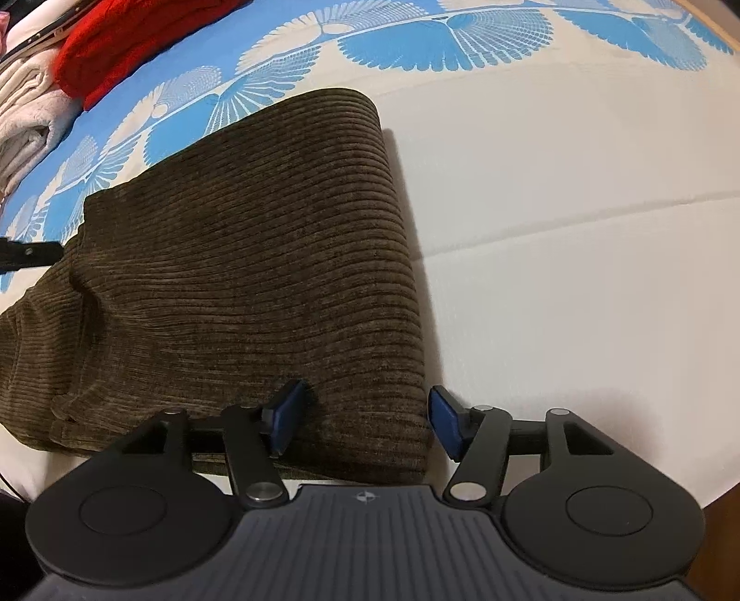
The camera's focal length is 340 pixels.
The bed sheet at pixel (577, 194): more than 48 centimeters from the lens or not?

no

The brown corduroy pants at pixel (241, 258): more than 11 centimeters from the lens or not?

yes

The spot at pixel (300, 196): more than 30 centimeters from the lens or not?

no

The spot at pixel (553, 339): more than 40 centimeters from the lens or not?

no

The spot at pixel (302, 196): more than 30 centimeters from the lens or not?

no

The spot at pixel (108, 229): more than 10 centimeters from the lens or not?

yes

